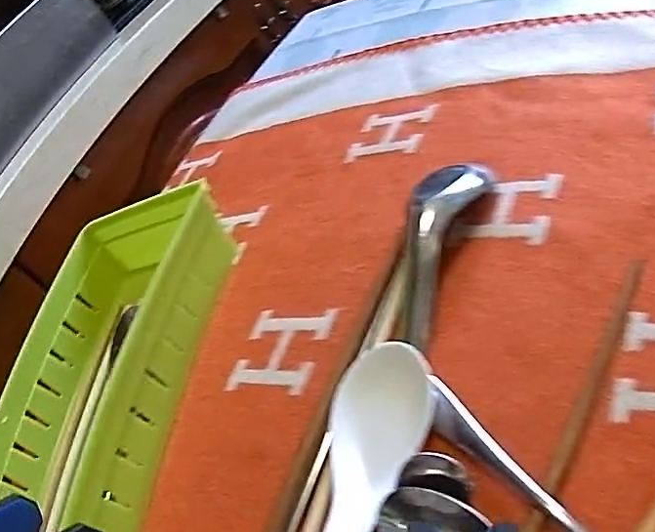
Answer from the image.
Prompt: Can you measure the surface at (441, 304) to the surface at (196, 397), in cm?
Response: My estimate is 12.9 centimetres.

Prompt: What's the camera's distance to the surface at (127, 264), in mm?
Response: 394 millimetres or so.

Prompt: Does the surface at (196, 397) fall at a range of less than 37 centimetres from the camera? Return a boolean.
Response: true

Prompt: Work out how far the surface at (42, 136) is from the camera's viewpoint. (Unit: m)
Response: Approximately 0.432 metres.

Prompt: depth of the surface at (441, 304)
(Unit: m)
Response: 0.244 metres from the camera.

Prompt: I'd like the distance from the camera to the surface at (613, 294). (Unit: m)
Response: About 0.205 metres from the camera.

